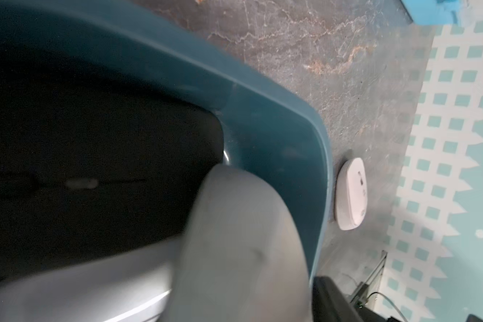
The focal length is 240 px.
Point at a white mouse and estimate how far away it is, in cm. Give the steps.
Position in the image: (352, 187)
Endpoints: (351, 159), (351, 228)
Apparent span = 228 - 159 = 69 px
Real span: about 8.8 cm
Distance = focal length * real span / apparent span = 240 * 8.8 / 69 = 30.6 cm
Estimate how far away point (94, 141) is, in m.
0.079
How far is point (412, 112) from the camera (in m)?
0.615
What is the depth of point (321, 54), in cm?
22.5
